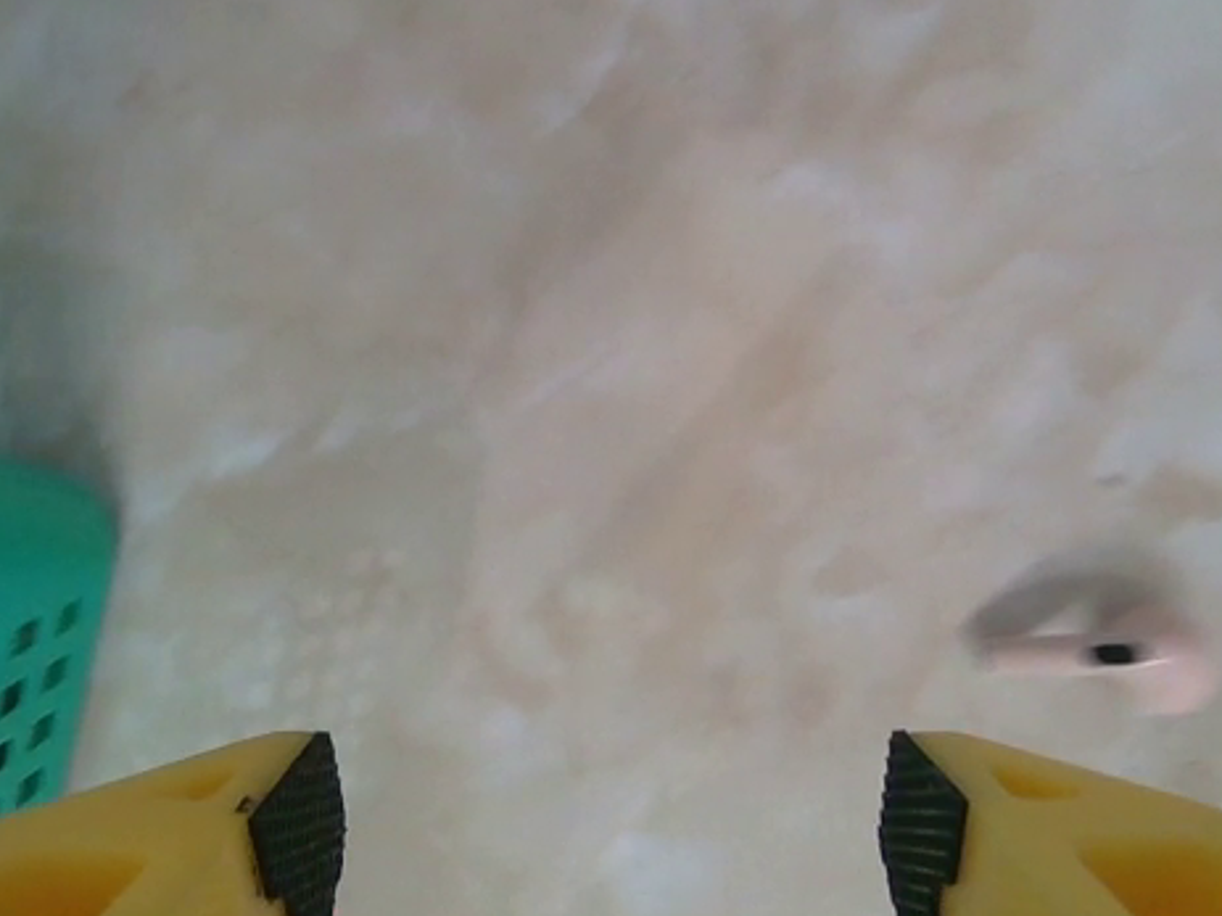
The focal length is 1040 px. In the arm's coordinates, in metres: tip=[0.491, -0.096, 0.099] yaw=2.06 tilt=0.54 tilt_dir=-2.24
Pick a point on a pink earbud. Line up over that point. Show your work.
Pink earbud: at (1101, 655)
Where the gripper would land: (732, 615)
Offset right in the picture: about 0.057 m
Offset up in the picture: about -0.003 m
Picture right, in the arm's axes = (cos(yaw), sin(yaw)) = (cos(2.06), sin(2.06)) = (-0.470, 0.883)
Picture up, in the arm's axes = (-sin(yaw), cos(yaw)) = (-0.883, -0.470)
Move = offset right * picture right + offset up * picture up = 0.057 * (-0.470, 0.883) + (-0.003) * (-0.883, -0.470) = (-0.024, 0.052) m
New position = tip + move = (0.491, -0.096) + (-0.024, 0.052) = (0.467, -0.044) m
Length of the move = sqrt((-0.024)^2 + 0.052^2) = 0.057 m
Lined up already (within 0.02 m)? 0.057 >= 0.02, so no
